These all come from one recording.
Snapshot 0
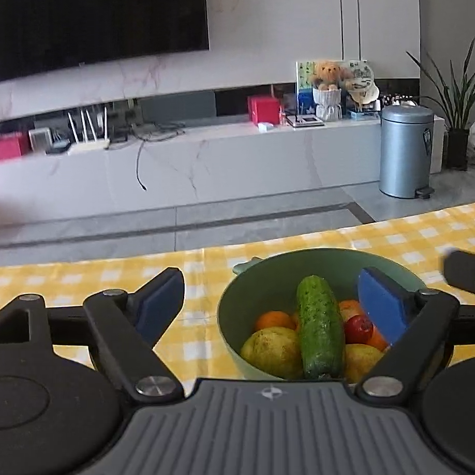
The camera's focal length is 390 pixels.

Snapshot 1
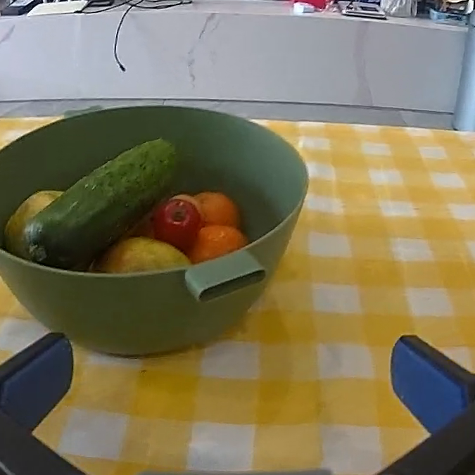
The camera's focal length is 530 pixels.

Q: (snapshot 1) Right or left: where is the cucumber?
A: left
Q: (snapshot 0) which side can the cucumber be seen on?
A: right
